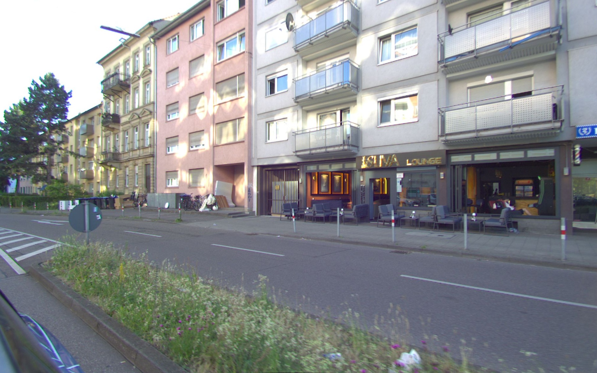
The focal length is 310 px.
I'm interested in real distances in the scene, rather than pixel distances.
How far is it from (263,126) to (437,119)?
33.5 feet

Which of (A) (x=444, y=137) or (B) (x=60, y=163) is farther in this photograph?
(B) (x=60, y=163)

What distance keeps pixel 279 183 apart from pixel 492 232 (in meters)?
11.8

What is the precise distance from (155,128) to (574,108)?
94.3 ft

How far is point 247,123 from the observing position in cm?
1986

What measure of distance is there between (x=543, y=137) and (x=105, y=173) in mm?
40371

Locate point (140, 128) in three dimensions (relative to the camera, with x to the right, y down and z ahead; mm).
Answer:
(-14860, -5410, 30103)

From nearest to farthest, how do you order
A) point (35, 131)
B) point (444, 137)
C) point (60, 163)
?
point (444, 137), point (35, 131), point (60, 163)

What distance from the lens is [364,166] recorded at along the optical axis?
576 inches

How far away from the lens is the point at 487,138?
11.3m

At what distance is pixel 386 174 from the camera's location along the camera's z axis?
14.3 meters

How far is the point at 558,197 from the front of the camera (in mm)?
10464

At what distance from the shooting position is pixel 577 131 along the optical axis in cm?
992

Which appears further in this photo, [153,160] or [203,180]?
[153,160]

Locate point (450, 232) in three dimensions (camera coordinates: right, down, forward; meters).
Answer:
(5.65, 1.63, 11.17)

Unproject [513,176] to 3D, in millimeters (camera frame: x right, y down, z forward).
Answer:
(11689, -468, 16482)

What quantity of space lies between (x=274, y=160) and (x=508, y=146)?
11.6 meters

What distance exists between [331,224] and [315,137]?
14.1 feet

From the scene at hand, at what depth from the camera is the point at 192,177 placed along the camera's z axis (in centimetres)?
2486

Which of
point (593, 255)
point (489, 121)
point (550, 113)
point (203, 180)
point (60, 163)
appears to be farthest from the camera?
point (60, 163)

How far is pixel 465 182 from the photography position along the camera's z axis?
12.9 meters

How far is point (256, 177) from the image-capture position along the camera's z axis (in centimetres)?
1996
